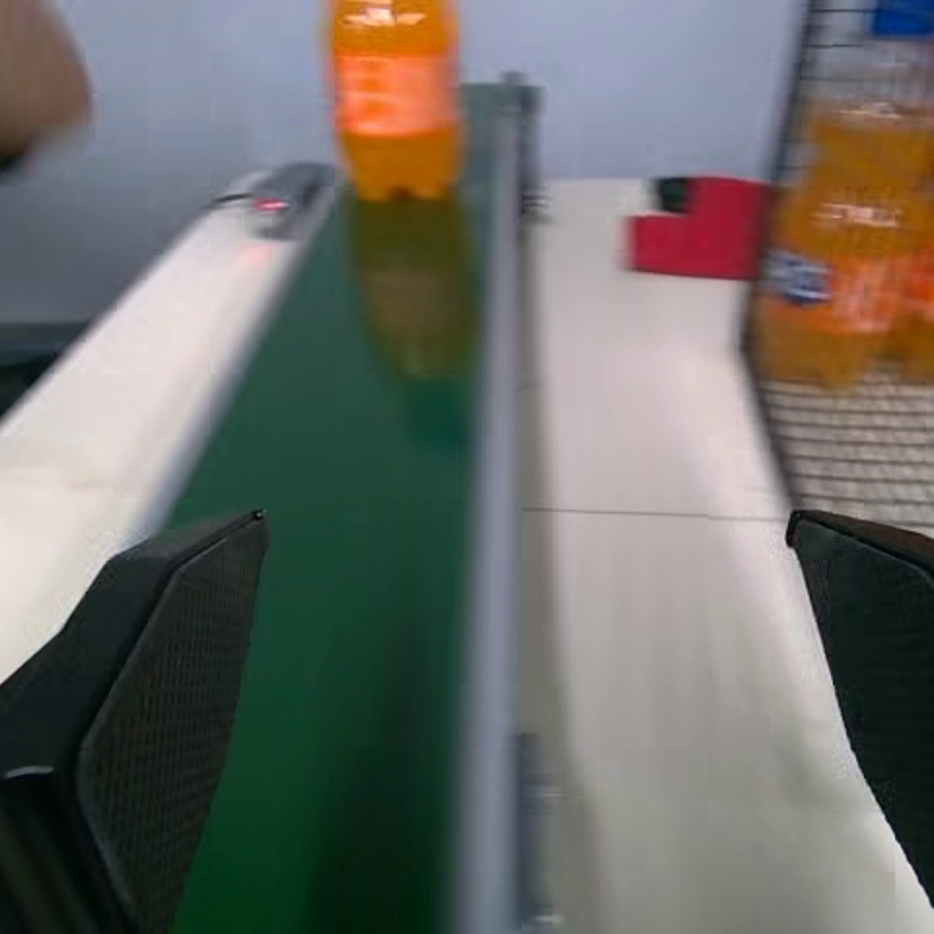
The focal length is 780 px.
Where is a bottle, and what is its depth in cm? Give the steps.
Location: (395, 96)
Opposite edges: (336, 102), (458, 95)
Size in pixels = sqrt((458 - 336)**2 + (102 - 95)**2) = 122 px
Real size ~ 6.2 cm
Depth = focal length * real size / size in pixels = 780 * 6.2 / 122 = 39.6 cm
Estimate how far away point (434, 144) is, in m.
0.39
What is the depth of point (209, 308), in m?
0.47
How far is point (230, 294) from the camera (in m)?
0.48
